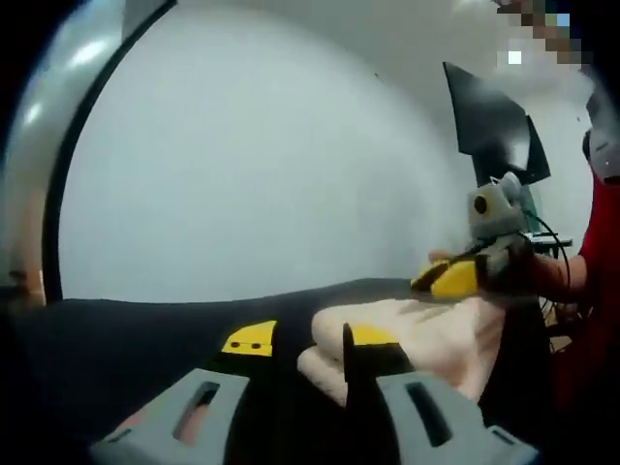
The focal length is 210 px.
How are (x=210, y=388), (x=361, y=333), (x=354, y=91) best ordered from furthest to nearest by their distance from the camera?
(x=354, y=91) → (x=361, y=333) → (x=210, y=388)

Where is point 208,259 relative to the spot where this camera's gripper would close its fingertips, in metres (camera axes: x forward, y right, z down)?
(0.424, -0.314, 0.028)

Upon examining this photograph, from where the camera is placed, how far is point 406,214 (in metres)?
1.163

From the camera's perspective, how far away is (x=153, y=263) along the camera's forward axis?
444mm

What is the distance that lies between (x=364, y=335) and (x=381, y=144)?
4.020 ft

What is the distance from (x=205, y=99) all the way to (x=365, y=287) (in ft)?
2.921

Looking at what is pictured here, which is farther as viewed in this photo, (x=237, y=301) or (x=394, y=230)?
(x=394, y=230)

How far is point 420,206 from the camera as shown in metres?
1.288

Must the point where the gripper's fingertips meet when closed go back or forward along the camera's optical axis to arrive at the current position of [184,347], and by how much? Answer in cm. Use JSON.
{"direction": "forward", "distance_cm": 8.0}

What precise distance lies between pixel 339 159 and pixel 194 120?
642 millimetres

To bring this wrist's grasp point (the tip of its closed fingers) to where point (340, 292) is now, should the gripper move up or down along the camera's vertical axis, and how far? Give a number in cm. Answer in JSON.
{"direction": "down", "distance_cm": 13.4}

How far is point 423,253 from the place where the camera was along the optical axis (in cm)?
126.5

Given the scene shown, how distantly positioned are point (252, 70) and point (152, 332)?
995 mm

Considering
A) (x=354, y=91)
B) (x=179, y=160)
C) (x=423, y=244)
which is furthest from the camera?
(x=423, y=244)

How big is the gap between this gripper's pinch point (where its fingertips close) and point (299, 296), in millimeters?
490

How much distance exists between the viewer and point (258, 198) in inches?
26.08

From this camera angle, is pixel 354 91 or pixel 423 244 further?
pixel 423 244

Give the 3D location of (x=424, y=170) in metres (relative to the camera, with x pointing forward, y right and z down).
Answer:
(1.416, 0.872, -0.493)

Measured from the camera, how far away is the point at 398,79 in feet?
4.781

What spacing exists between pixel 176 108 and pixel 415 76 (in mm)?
2115

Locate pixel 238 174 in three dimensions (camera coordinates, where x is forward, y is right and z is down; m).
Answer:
(0.627, -0.253, -0.192)

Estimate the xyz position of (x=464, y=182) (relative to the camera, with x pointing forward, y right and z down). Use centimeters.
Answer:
(174.3, 161.5, -54.5)

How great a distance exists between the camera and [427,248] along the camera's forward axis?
4.301 ft

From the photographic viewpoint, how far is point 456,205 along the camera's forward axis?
68.25 inches

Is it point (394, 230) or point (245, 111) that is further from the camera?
point (394, 230)

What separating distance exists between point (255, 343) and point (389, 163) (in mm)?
1242

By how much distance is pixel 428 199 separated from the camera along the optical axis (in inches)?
54.21
